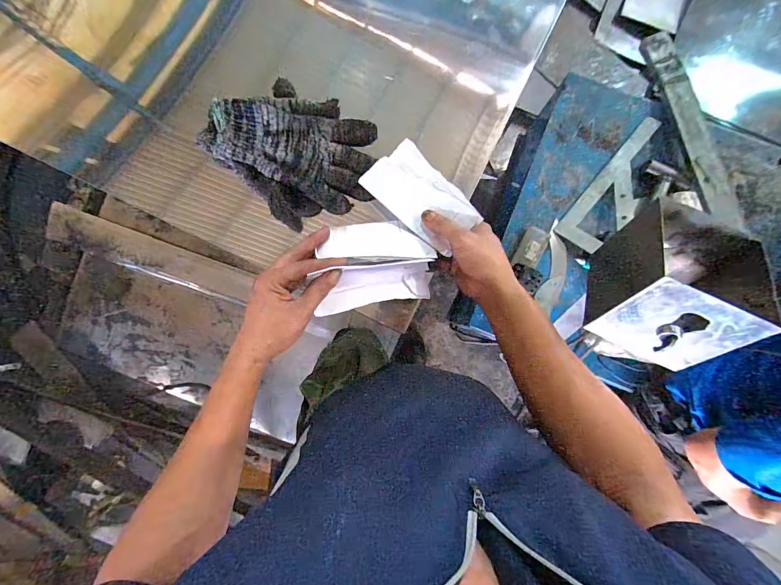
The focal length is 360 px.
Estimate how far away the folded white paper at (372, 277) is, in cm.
46.3
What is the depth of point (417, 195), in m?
0.464
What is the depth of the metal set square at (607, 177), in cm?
95.1
